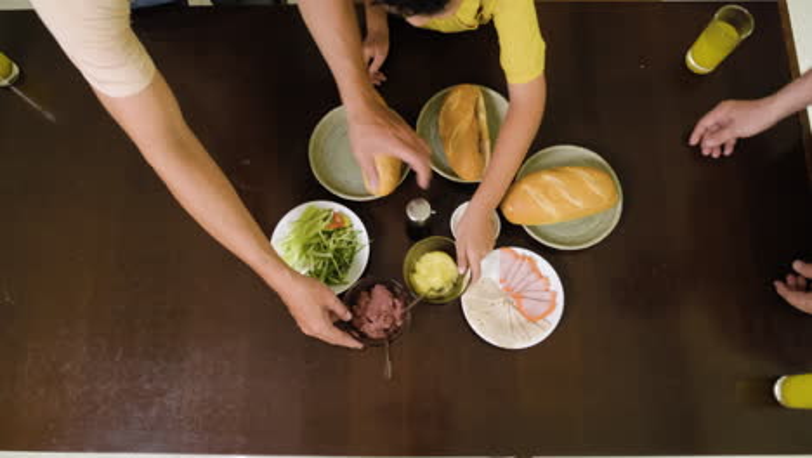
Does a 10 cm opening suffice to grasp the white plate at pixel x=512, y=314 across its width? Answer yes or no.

No.

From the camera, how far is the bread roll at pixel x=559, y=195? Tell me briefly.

Estimated at 129 cm.

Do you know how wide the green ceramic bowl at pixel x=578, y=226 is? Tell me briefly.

21 cm

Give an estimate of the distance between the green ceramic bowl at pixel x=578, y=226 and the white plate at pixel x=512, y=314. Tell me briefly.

The distance is about 23 cm.

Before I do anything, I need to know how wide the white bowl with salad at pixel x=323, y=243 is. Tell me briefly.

The white bowl with salad at pixel x=323, y=243: about 19 cm.

